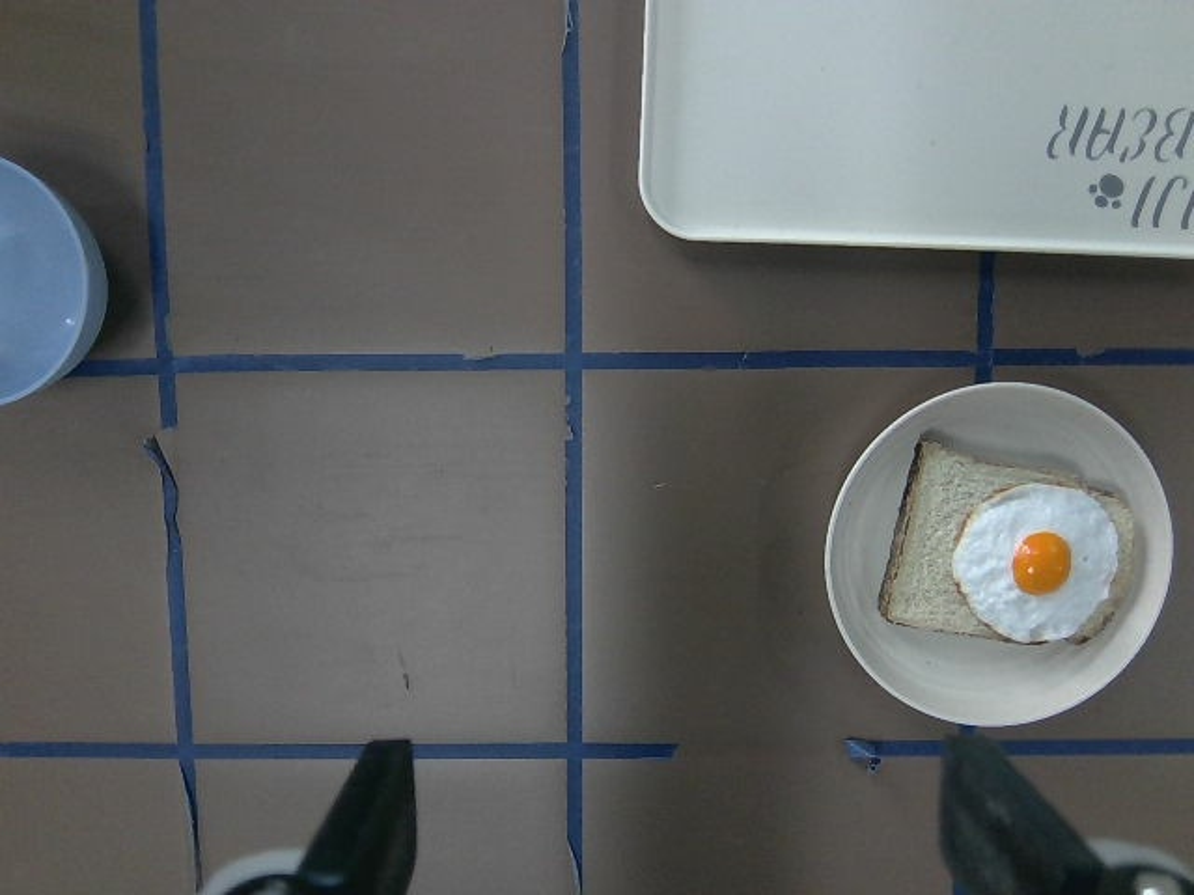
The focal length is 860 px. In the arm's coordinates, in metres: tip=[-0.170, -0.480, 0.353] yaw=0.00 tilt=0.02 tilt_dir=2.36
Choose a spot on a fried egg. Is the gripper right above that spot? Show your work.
Fried egg: pixel (1038, 545)
Where the gripper would land: (629, 489)
Offset right in the image ≈ 0.230 m
Offset up in the image ≈ -0.030 m
Image right, in the arm's axes = (cos(yaw), sin(yaw)) = (cos(0.00), sin(0.00)) = (1.000, 0.000)
Image up, in the arm's axes = (-sin(yaw), cos(yaw)) = (0.000, 1.000)
Move = offset right × image right + offset up × image up = 0.230 × (1.000, 0.000) + (-0.030) × (0.000, 1.000) = (0.230, -0.030) m
Target = tip + move = (-0.170, -0.480) + (0.230, -0.030) = (0.060, -0.510) m
Distance to move = √(0.230² + (-0.030)²) = 0.232 m
Lined up (within 0.02 m)? 0.232 ≥ 0.02, so no
